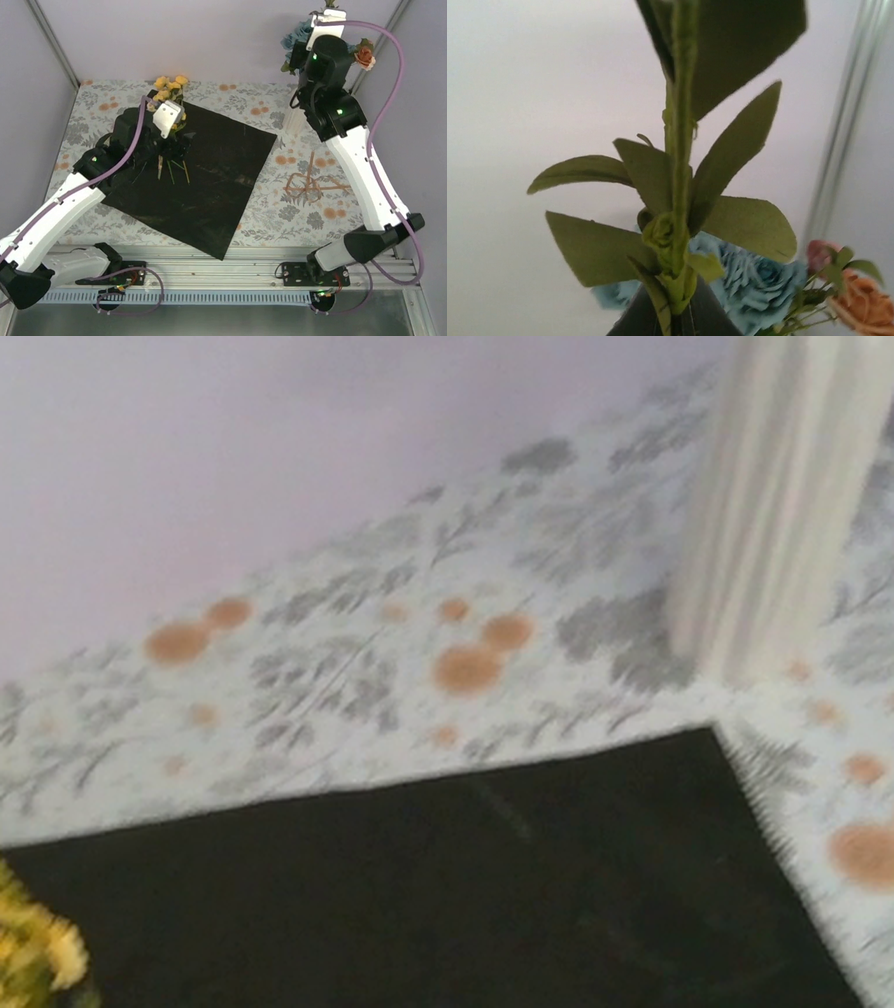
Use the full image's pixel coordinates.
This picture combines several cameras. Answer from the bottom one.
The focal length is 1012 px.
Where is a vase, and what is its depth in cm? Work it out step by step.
Location: (793, 477)
Edge pixels: (705, 446), (865, 489)
Apparent size = sqrt((865 - 705)^2 + (489 - 446)^2) = 166 px
True size: about 7.8 cm
Distance = focal length * true size / apparent size = 1012 * 7.8 / 166 = 47.6 cm
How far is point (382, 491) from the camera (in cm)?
68.6
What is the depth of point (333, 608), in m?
0.638
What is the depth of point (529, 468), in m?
0.715
